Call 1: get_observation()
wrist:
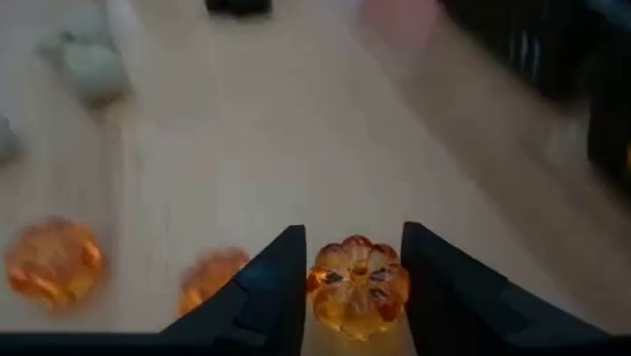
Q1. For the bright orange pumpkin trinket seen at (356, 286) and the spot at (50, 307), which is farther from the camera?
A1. The spot at (50, 307) is further.

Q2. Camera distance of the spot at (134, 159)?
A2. The camera is 16 cm from the spot at (134, 159).

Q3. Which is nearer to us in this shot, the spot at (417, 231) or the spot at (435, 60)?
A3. The spot at (417, 231) is the nearer one.

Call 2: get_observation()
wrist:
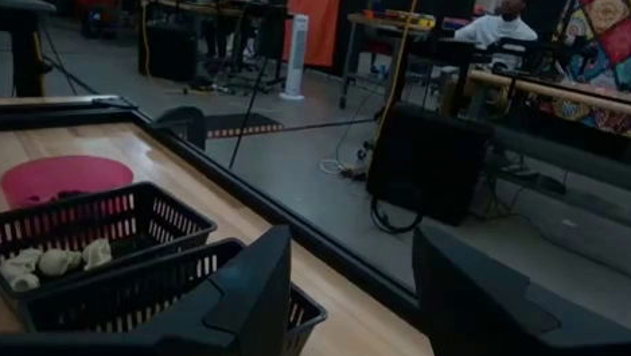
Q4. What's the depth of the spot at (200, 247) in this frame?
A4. 34 cm from the camera.

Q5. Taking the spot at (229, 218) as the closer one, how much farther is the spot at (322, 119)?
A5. 365 cm behind.

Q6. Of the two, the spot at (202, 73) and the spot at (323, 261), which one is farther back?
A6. The spot at (202, 73), it's more distant.

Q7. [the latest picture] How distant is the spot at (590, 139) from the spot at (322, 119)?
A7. The distance is about 221 cm.

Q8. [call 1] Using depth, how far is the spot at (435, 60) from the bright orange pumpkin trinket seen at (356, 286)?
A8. Just about 13 cm.

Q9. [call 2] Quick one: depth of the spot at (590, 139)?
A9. Maybe 336 cm.

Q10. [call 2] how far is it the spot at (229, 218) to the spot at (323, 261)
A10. ~12 cm

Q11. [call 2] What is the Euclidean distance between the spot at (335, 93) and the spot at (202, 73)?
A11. ~155 cm

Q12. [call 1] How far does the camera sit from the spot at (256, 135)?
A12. Looks like 16 cm.

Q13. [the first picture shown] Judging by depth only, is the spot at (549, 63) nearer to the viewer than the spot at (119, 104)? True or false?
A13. true

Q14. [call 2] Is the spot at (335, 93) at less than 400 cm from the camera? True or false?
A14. false

